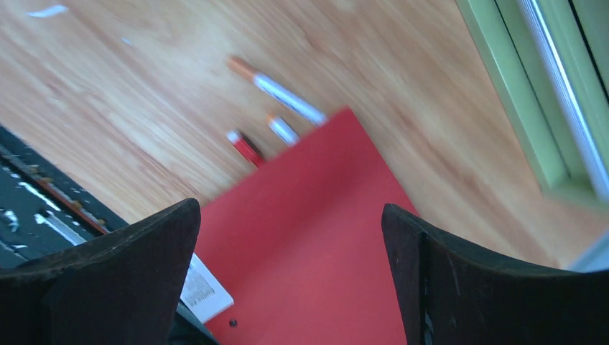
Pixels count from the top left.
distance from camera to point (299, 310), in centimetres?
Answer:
Its depth is about 31 centimetres.
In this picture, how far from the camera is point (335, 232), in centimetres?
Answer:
Depth: 29 centimetres.
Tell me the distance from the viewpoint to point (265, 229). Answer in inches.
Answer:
11 inches.
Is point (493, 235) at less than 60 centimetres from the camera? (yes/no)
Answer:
Yes
